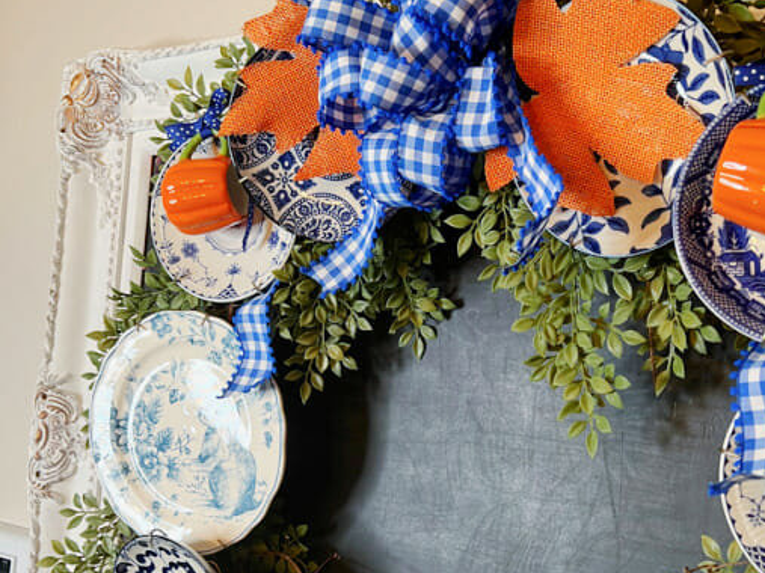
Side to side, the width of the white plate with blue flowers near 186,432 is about one hundred fifty-one millimetres.
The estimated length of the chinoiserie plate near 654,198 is one hundred forty-eight millimetres.
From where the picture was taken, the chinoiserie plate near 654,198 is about six hundred ninety-seven millimetres away.
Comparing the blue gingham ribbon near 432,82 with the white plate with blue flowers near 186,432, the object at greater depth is the white plate with blue flowers.
